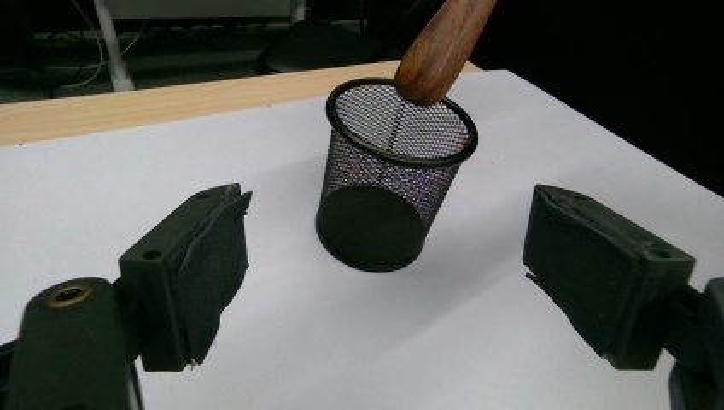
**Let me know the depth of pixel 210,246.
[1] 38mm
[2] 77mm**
2

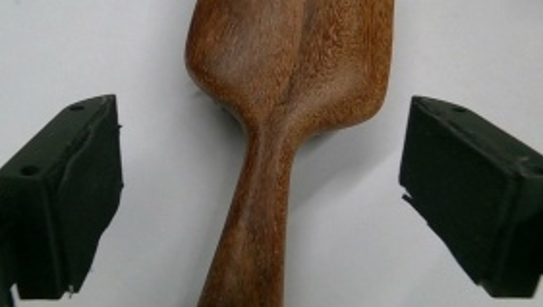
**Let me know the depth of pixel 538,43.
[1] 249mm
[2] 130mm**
1

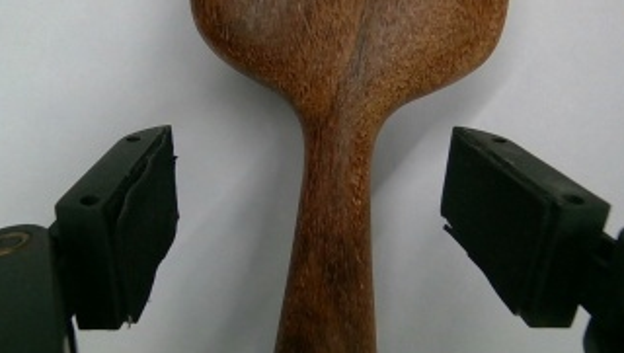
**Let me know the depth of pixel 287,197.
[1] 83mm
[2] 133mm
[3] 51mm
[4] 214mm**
2

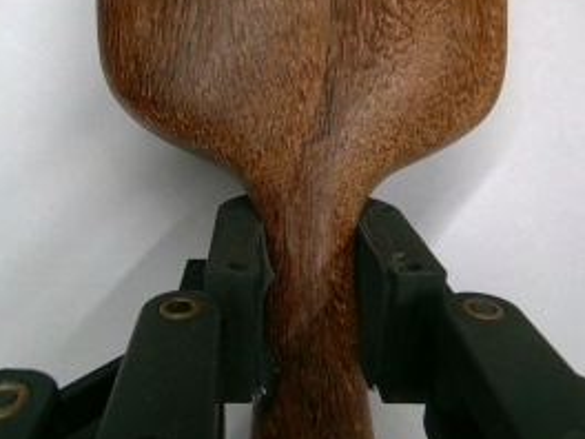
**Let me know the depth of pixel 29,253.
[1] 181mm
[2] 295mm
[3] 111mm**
3

